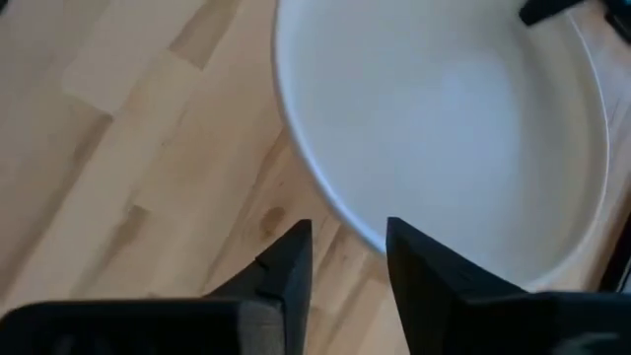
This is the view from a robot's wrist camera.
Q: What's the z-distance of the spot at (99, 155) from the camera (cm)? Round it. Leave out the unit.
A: 26
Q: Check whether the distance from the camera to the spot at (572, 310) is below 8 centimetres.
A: yep
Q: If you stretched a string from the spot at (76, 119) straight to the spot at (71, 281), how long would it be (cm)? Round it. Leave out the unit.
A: 13
